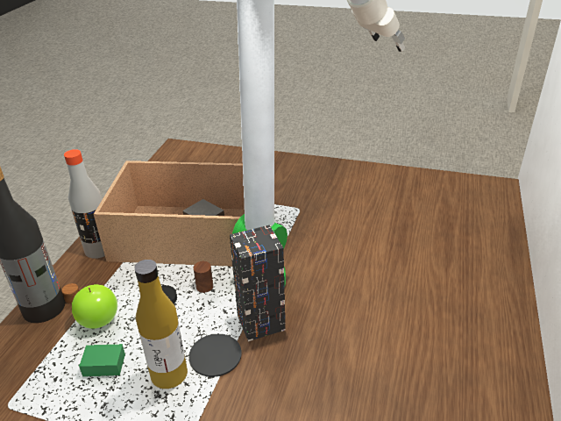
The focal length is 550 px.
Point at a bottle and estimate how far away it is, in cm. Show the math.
Location: (159, 329)
Edge pixels: (137, 329), (177, 319)
Size in pixels = sqrt((177 - 137)^2 + (329 - 319)^2) = 41 px
True size: about 5.7 cm
Depth = focal length * true size / size in pixels = 550 * 5.7 / 41 = 76.5 cm
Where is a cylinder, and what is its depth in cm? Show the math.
Location: (203, 276)
Edge pixels: (201, 261), (205, 292)
Size in pixels = sqrt((205 - 201)^2 + (292 - 261)^2) = 31 px
True size: about 6.1 cm
Depth = focal length * true size / size in pixels = 550 * 6.1 / 31 = 108.2 cm
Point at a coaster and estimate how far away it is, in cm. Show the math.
Location: (215, 355)
Edge pixels: (190, 360), (240, 350)
Size in pixels = sqrt((240 - 190)^2 + (360 - 350)^2) = 51 px
True size: about 8.5 cm
Depth = focal length * true size / size in pixels = 550 * 8.5 / 51 = 91.7 cm
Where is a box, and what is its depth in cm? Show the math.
Location: (259, 281)
Edge pixels: (234, 285), (283, 280)
Size in pixels = sqrt((283 - 234)^2 + (285 - 280)^2) = 49 px
True size: about 8.5 cm
Depth = focal length * true size / size in pixels = 550 * 8.5 / 49 = 95.4 cm
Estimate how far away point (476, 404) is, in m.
0.83
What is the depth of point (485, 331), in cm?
94.6
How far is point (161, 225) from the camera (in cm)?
105.0
